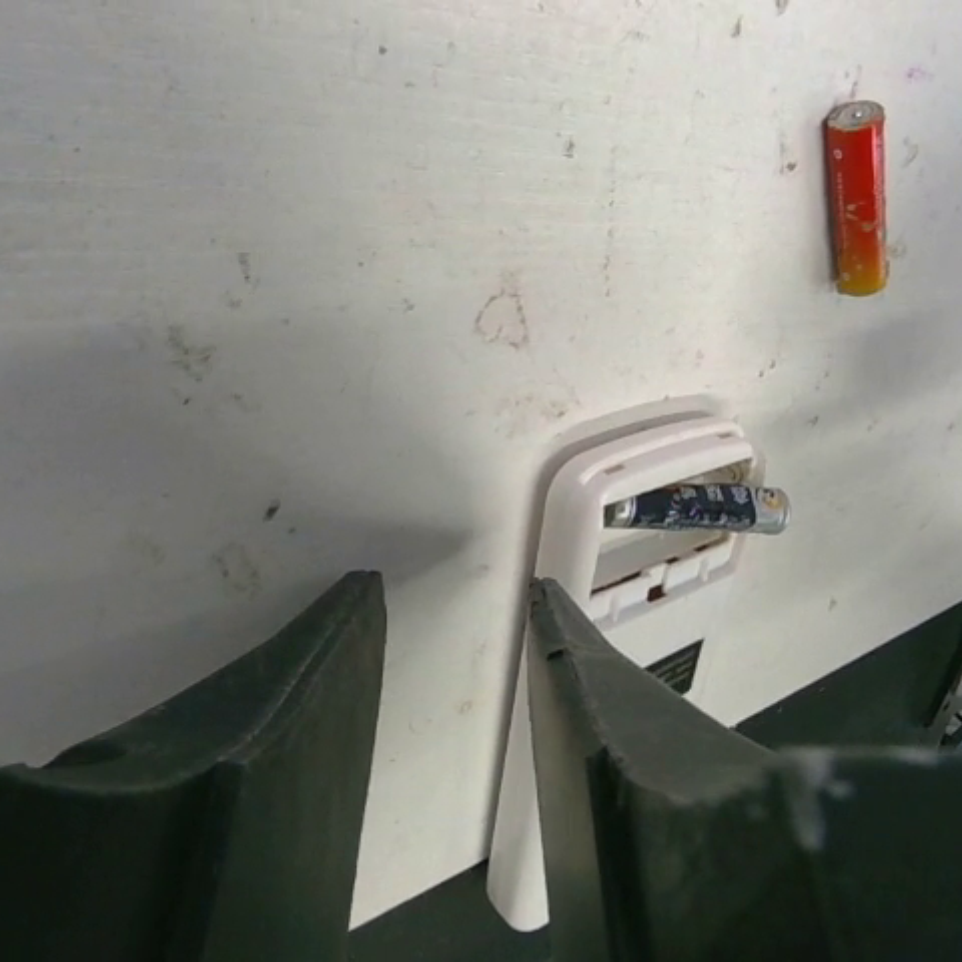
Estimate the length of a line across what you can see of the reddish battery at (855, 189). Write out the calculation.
Real size ~ 4.2 cm
Opposite edges: (853, 103), (859, 295)
Size in the image = sqrt((859 - 853)**2 + (295 - 103)**2) = 192 px
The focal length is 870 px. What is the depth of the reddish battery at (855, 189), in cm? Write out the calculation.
Depth = focal length * real size / size in the image = 870 * 4.2 / 192 = 19.0 cm
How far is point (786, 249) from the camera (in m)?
0.184
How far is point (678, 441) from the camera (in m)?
0.174
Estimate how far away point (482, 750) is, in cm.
20.0
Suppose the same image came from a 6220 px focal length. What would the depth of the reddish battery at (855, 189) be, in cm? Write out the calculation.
Depth = focal length * real size / size in the image = 6220 * 4.2 / 192 = 136.1 cm
